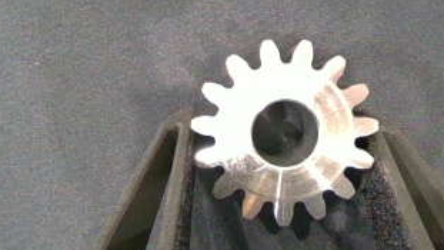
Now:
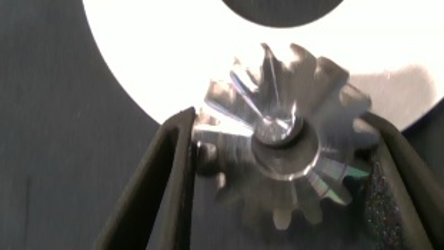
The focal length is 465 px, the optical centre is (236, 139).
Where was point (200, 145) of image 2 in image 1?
moved
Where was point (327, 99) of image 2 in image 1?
moved
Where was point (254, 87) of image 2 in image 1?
moved
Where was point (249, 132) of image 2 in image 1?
moved
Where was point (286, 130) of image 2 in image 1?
moved
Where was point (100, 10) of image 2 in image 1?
out of view
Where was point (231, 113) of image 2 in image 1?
moved
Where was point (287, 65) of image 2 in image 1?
moved
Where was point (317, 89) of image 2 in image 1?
moved
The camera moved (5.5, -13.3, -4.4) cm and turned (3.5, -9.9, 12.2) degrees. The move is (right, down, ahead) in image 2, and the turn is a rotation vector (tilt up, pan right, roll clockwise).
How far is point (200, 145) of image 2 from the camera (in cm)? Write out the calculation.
Match in image 1: it moved, so can't triangulate
Depth ≈ 11.0 cm
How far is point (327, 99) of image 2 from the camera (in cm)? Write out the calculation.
Match in image 1: it moved, so can't triangulate
Depth ≈ 10.4 cm
